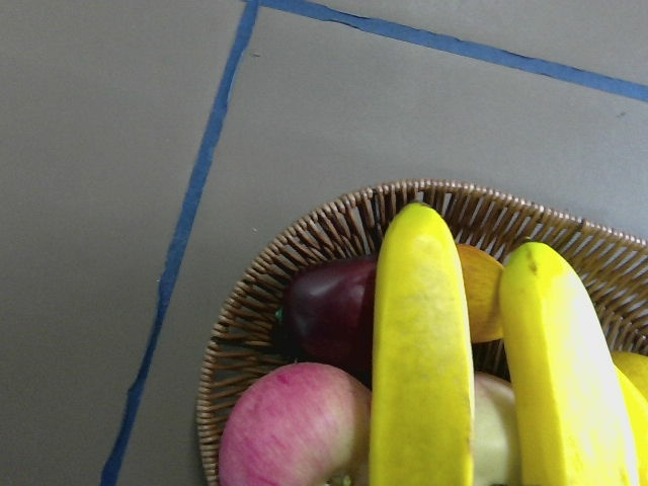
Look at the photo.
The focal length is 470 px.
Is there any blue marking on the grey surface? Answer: Yes, there is.
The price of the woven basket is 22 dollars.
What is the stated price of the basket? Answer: 22 dollars.
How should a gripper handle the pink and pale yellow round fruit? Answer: Gently, with a light, even grip.
How far off is the point at x=108, y=41 from whoever took this picture? Use meters. Just the number. Answer: 0.298
Now find how far the point at x=551, y=302 is from the dark purple fruit near x=330, y=310. Use meters. Just the number. Answer: 0.096
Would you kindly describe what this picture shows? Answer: A woven basket holding long yellow, dark purple, pinkish and orange fruit-like items rests on a grey surface marked with blue lines.
Estimate the distance from the camera to the dark purple fruit near x=330, y=310. Use meters. Just the number. Answer: 0.222
